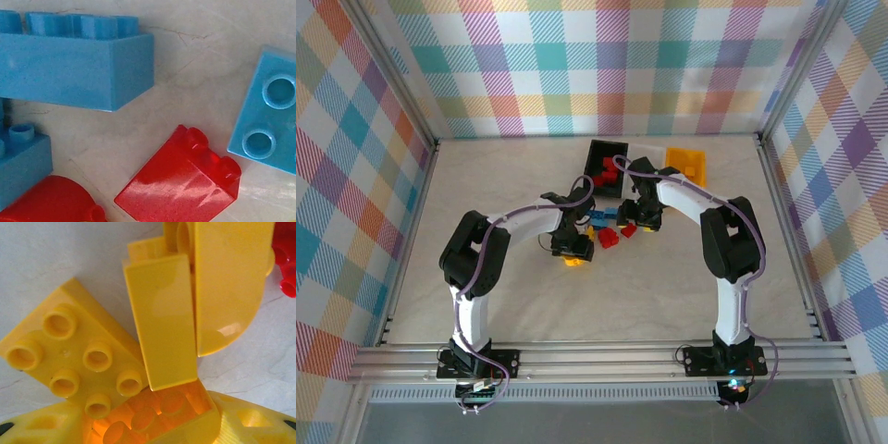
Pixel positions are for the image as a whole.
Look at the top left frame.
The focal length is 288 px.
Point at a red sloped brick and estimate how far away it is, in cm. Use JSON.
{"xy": [178, 189], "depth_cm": 10.3}
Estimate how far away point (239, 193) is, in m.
0.116
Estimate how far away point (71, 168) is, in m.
0.132
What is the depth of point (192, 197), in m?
0.103
